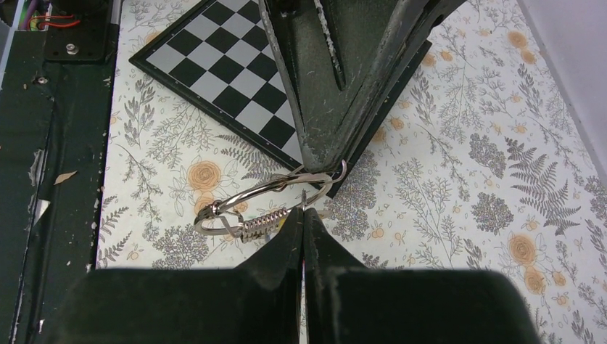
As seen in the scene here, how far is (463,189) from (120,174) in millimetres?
445

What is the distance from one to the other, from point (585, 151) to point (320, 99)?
575 millimetres

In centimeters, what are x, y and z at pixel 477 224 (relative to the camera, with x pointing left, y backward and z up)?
(-23.4, -41.7, -7.1)

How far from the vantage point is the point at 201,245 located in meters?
0.355

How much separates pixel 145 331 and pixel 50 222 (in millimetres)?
406

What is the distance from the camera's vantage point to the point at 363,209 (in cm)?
40.1

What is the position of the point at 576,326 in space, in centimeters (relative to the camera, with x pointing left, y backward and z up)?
(-34.3, -38.6, -19.5)

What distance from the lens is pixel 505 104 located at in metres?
0.504

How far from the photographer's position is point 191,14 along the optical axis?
447 millimetres

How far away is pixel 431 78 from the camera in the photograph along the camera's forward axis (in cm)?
50.0

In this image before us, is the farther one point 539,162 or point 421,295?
point 539,162

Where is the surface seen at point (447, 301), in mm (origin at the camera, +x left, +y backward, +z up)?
(-14, -31, -13)

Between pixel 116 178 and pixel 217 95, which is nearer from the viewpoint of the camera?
pixel 116 178

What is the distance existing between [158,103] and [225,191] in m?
0.151

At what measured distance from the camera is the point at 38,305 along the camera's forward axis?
1.018 ft

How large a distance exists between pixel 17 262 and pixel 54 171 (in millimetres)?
101

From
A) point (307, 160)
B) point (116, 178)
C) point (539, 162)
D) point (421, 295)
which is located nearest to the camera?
point (421, 295)

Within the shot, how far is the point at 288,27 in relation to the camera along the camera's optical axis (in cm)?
13.8

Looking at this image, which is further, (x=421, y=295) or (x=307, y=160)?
(x=307, y=160)

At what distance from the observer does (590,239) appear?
1.429ft

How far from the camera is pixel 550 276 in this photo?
0.406m

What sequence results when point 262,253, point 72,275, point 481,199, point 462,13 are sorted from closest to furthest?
1. point 262,253
2. point 72,275
3. point 481,199
4. point 462,13

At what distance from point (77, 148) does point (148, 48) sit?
0.512 ft
